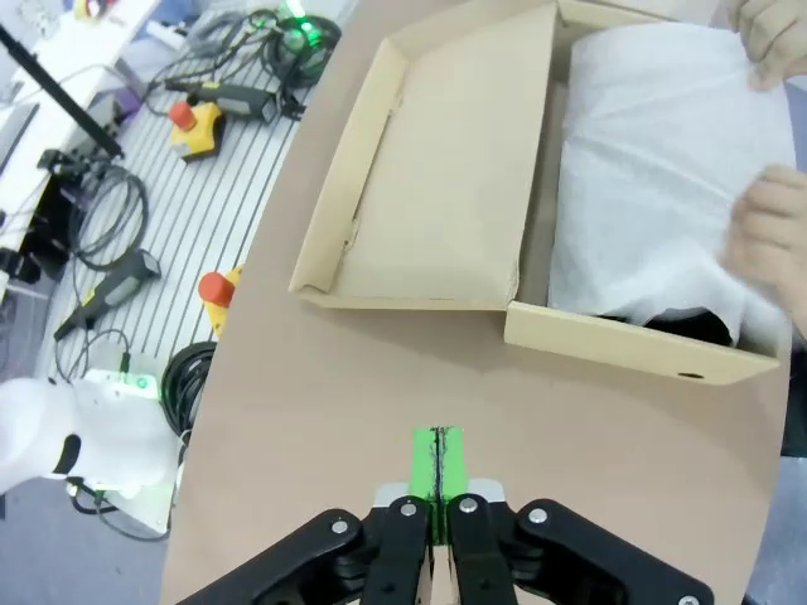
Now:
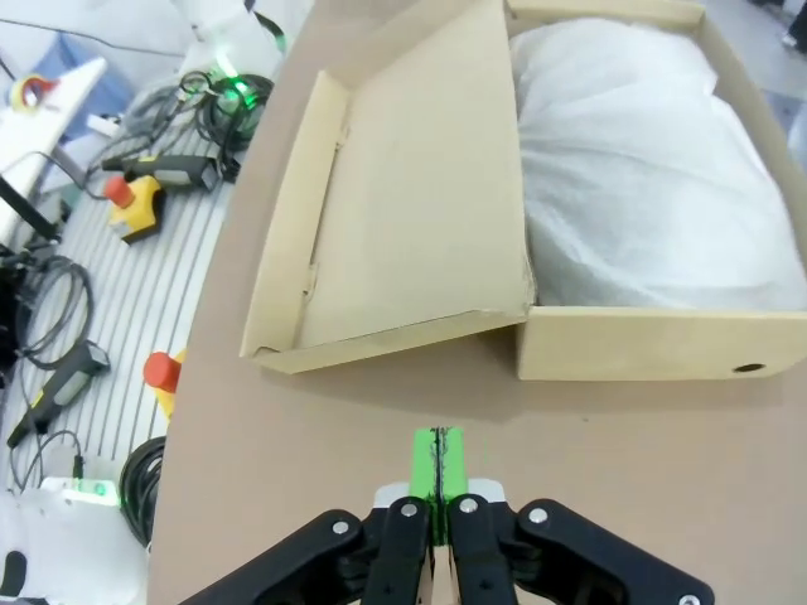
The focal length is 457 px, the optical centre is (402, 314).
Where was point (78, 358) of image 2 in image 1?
[132, 265]
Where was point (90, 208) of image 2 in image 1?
[149, 122]
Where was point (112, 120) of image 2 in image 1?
[173, 28]
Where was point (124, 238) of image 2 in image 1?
[183, 158]
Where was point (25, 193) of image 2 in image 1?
[86, 105]
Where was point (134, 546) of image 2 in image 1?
[168, 434]
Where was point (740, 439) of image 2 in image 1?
[680, 433]
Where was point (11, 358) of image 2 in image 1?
[63, 257]
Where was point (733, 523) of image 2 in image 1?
[657, 500]
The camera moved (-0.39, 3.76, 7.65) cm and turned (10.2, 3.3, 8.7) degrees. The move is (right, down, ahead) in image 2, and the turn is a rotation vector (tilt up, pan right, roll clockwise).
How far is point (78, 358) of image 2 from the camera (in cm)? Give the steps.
In image 1: (132, 265)
Lens distortion: too large to triangulate
Depth by eye: about 51.8 cm
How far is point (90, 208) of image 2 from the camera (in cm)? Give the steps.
In image 1: (149, 122)
Lens distortion: too large to triangulate
Depth by eye: about 71.7 cm
